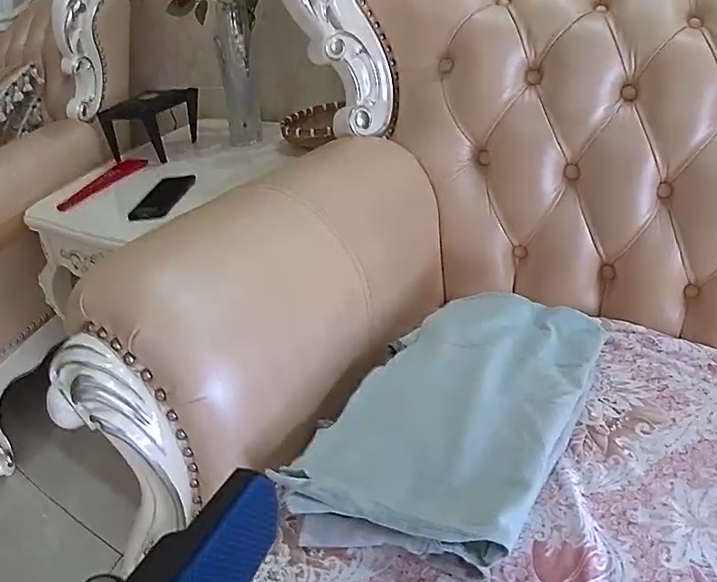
- Compute the depth of the spot at (211, 244) in camera coordinates.
a: 22.1 inches
b: 44.8 inches
c: 10.9 inches
d: 5.4 inches
- a
- Compute the depth of the spot at (162, 420) in camera coordinates.
a: 38.2 inches
b: 18.6 inches
- b
- Compute the depth of the spot at (238, 54) in camera coordinates.
a: 44.5 inches
b: 89.2 inches
c: 22.2 inches
- a
- Compute the depth of the spot at (365, 508) in camera coordinates.
a: 16.4 inches
b: 26.8 inches
- a
- Compute the depth of the spot at (642, 270) in camera coordinates.
a: 29.9 inches
b: 50.4 inches
c: 10.5 inches
d: 17.7 inches
- a
- Compute the depth of the spot at (133, 498) in camera coordinates.
a: 45.4 inches
b: 16.4 inches
c: 27.2 inches
- a
